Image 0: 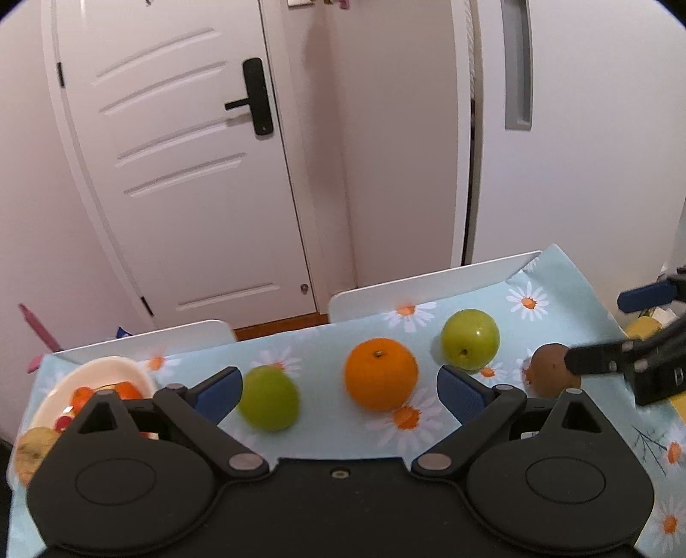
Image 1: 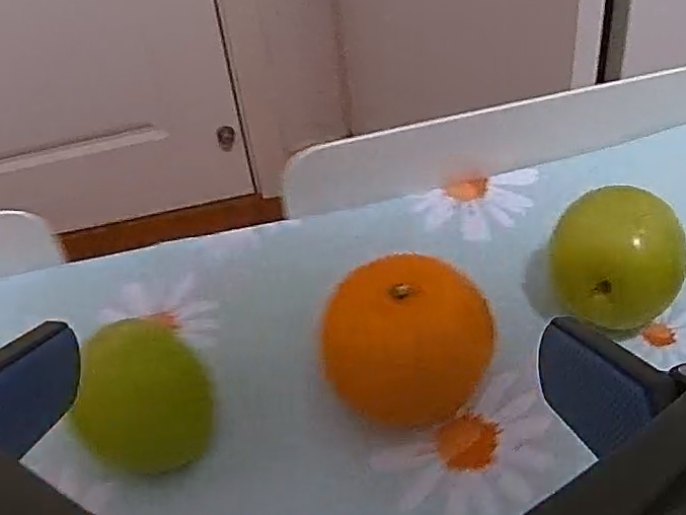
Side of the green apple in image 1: right.
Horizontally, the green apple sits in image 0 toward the right.
